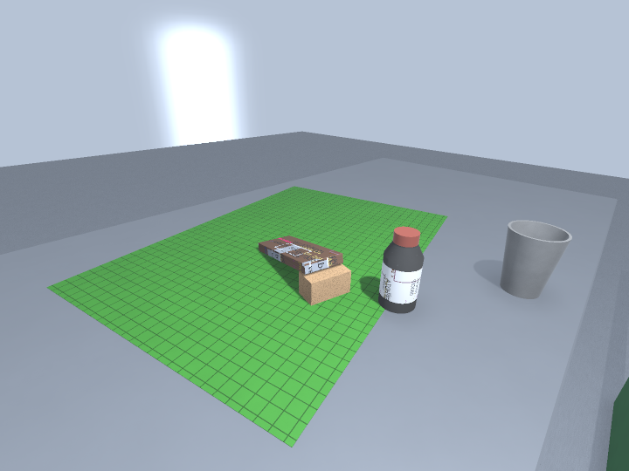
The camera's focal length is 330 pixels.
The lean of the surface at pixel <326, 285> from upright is 0 deg.
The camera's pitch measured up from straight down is 65 deg.
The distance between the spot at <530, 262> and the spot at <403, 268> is 0.172 m.
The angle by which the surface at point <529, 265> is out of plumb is 7 deg.
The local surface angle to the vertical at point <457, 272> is 90 deg.
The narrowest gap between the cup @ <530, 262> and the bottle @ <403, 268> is 0.126 m.
